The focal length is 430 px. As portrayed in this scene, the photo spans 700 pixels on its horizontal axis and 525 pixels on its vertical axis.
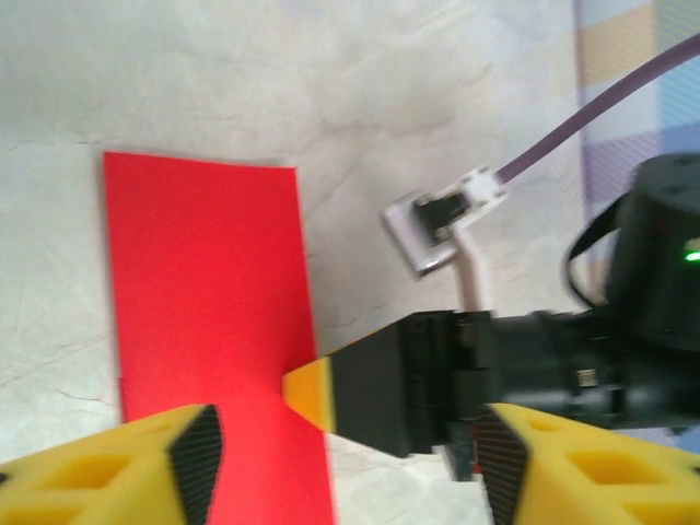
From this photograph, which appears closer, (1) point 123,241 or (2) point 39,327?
(2) point 39,327

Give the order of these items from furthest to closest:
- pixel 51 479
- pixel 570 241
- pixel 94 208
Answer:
1. pixel 570 241
2. pixel 94 208
3. pixel 51 479

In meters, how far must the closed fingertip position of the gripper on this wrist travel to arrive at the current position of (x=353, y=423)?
0.108

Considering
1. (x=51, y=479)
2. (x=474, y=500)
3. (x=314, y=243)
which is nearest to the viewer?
(x=51, y=479)

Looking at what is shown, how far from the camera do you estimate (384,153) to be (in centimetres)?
30.6

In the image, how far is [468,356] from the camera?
0.191 meters

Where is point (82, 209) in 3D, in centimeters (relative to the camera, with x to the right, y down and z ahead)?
(-10.8, -2.3, 17.7)

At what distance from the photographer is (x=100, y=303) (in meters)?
0.180

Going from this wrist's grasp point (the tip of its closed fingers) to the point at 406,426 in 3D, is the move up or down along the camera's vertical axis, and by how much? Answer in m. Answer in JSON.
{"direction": "down", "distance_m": 0.036}

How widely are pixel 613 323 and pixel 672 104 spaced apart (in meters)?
0.550

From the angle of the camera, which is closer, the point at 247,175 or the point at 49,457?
the point at 49,457

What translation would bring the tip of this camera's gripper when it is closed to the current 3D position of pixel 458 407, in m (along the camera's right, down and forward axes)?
(0.045, 0.021, 0.076)

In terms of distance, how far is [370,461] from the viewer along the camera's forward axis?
28.7cm

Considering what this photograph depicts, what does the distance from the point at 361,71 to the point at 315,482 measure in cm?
26.5

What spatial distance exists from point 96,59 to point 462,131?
0.948 feet

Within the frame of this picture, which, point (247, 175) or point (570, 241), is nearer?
point (247, 175)

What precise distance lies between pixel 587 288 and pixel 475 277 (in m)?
0.469

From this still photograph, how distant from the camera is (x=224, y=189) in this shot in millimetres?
221

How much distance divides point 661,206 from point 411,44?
246 millimetres

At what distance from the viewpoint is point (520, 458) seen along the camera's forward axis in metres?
0.072

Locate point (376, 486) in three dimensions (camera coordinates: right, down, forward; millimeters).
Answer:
(22, 151, 290)

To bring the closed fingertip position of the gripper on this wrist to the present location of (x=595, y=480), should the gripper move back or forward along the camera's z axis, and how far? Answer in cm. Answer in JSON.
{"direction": "back", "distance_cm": 2.2}

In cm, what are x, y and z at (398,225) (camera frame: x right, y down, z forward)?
(2.7, -1.9, 21.2)

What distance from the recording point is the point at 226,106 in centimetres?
22.3

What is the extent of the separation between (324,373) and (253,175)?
0.111m

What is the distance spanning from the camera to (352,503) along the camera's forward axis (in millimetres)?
275

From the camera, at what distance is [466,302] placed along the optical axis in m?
0.207
